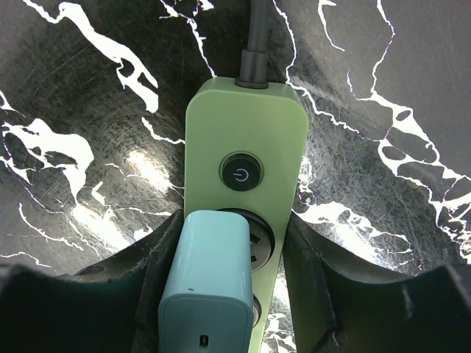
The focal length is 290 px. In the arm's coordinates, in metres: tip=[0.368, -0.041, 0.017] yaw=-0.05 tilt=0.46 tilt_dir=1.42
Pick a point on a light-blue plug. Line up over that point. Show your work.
Light-blue plug: pixel (219, 305)
Spot straight below the gripper: (234, 217)
Error right in the picture ~ -0.007 m
Error up in the picture ~ 0.014 m, after correcting for the viewing angle (in raw pixels, the point is below the landing spot)
Picture right, in the arm's axes = (cos(yaw), sin(yaw)) = (cos(-0.05), sin(-0.05)) = (0.999, -0.050)
Picture up, in the arm's axes = (-sin(yaw), cos(yaw)) = (0.050, 0.999)
Move = error right * picture right + error up * picture up = -0.007 * (0.999, -0.050) + 0.014 * (0.050, 0.999) = (-0.006, 0.014) m
Target = tip + move = (0.368, -0.041) + (-0.006, 0.014) = (0.362, -0.027) m
Distance to move = sqrt((-0.006)**2 + 0.014**2) = 0.015 m
Lined up already (within 0.02 m)? 0.015 < 0.02, so yes
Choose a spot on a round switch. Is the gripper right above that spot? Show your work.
Round switch: pixel (241, 168)
Spot straight below the gripper: (234, 217)
Error right in the picture ~ 0.002 m
Error up in the picture ~ 0.037 m
Picture right, in the arm's axes = (cos(yaw), sin(yaw)) = (cos(-0.05), sin(-0.05)) = (0.999, -0.050)
Picture up, in the arm's axes = (-sin(yaw), cos(yaw)) = (0.050, 0.999)
Move = error right * picture right + error up * picture up = 0.002 * (0.999, -0.050) + 0.037 * (0.050, 0.999) = (0.004, 0.037) m
Target = tip + move = (0.368, -0.041) + (0.004, 0.037) = (0.372, -0.004) m
Distance to move = sqrt(0.004**2 + 0.037**2) = 0.037 m
Lined up (within 0.02 m)? 0.037 >= 0.02, so no
